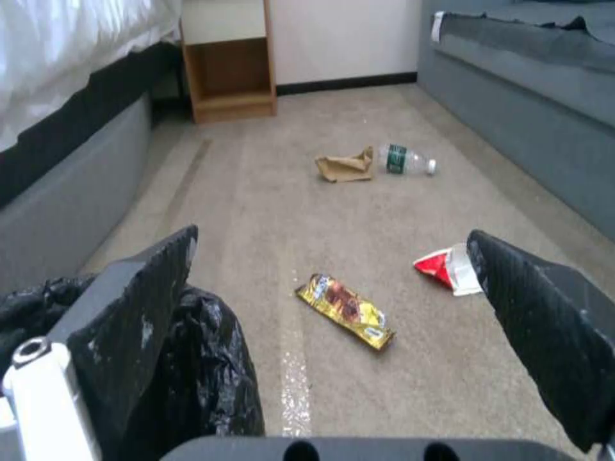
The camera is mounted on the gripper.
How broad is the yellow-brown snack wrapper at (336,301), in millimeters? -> 64
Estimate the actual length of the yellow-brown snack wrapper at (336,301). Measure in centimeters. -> 19.0
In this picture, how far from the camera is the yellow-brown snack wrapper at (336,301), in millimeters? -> 605
